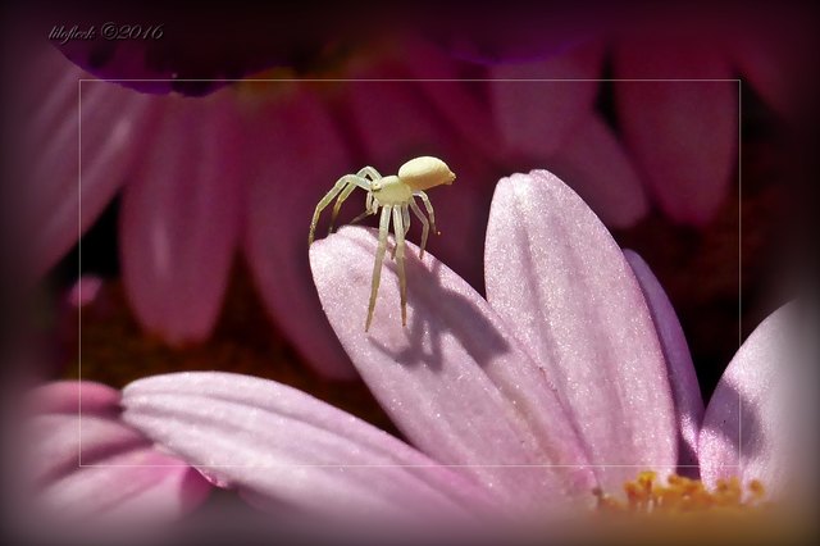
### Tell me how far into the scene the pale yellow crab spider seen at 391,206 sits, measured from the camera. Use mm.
The camera is 78 mm from the pale yellow crab spider seen at 391,206.

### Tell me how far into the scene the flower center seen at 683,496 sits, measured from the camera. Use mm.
The camera is 76 mm from the flower center seen at 683,496.

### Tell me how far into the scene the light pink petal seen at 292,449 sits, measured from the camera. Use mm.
The camera is 77 mm from the light pink petal seen at 292,449.

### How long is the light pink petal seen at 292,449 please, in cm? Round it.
Roughly 2 cm.

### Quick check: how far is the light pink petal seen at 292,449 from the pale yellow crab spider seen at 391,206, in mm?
I'd say 13 mm.

